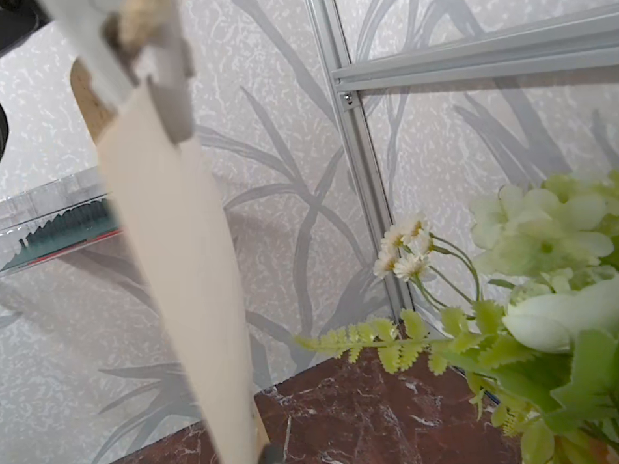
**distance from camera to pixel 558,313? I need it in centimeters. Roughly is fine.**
It's about 21 cm away.

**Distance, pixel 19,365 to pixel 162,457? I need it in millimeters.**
Somewhere around 263 mm.

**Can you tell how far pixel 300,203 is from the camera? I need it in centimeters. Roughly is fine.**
Approximately 73 cm.

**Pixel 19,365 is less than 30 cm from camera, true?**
No

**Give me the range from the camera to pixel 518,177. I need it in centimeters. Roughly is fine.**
Depth: 46 cm.

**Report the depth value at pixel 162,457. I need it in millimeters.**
About 636 mm.

